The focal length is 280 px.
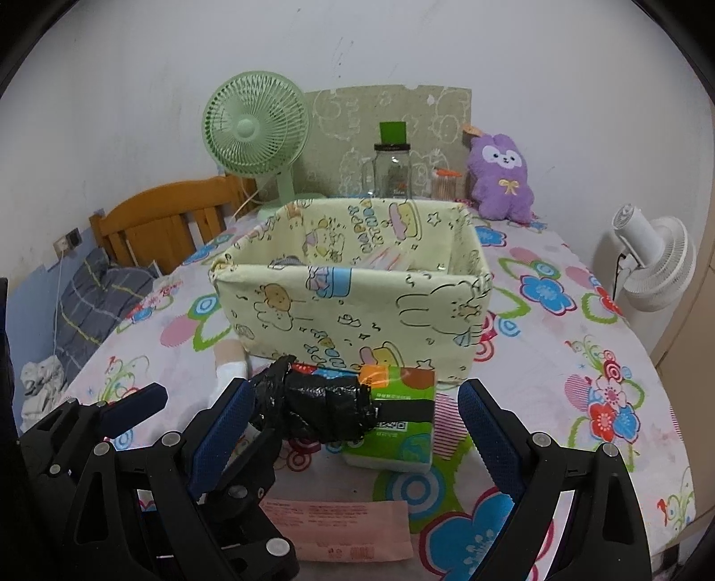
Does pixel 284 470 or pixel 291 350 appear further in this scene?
pixel 291 350

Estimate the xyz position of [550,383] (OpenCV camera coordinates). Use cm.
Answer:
(16.5, 6.6, 18.3)

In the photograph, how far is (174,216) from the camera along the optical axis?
28.55 inches

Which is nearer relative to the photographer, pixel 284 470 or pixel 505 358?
pixel 284 470

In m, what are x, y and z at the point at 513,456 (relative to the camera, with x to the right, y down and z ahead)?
(0.047, 0.045, 0.063)

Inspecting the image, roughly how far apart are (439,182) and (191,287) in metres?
0.508

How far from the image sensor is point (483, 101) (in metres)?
0.445

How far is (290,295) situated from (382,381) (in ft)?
0.278

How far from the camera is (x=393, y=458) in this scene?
138mm

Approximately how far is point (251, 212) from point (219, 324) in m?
0.443

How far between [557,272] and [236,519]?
1.416 feet

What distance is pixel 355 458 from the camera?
0.145m

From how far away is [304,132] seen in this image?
0.412 m

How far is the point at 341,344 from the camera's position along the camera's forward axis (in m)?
0.195

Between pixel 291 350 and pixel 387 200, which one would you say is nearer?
pixel 291 350

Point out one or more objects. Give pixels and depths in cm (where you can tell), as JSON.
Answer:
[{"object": "white fan", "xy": [653, 264]}, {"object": "green tissue pack", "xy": [398, 416], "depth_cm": 15.9}, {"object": "purple plush", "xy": [501, 179], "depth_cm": 44.4}, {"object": "green desk fan", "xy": [255, 130], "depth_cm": 37.8}, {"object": "black plastic roll", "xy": [322, 407], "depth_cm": 14.2}, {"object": "pink paper slip", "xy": [340, 523], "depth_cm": 11.8}]

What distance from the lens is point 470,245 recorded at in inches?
7.26

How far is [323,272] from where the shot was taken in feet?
0.518
